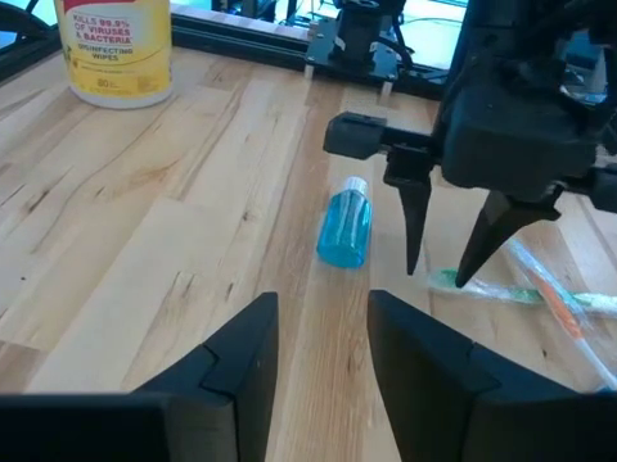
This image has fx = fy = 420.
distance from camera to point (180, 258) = 29 cm.
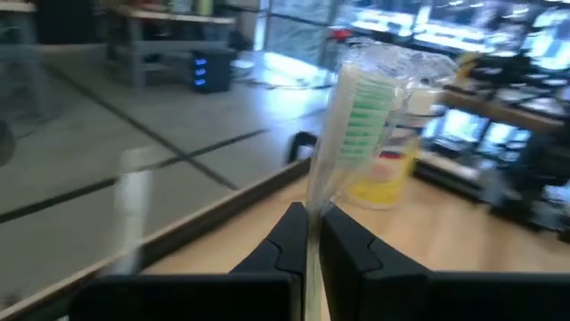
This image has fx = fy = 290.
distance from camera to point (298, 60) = 522 cm.
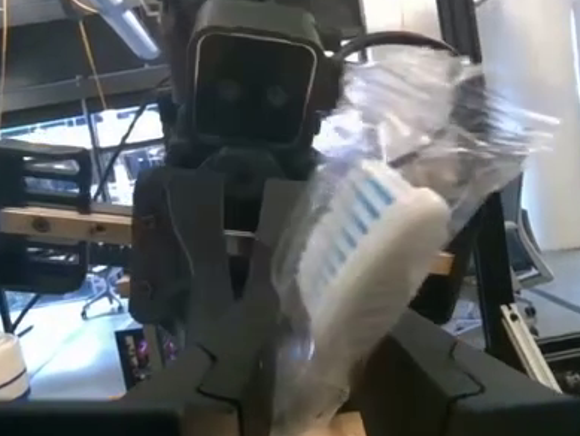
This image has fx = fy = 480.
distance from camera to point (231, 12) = 18 cm.
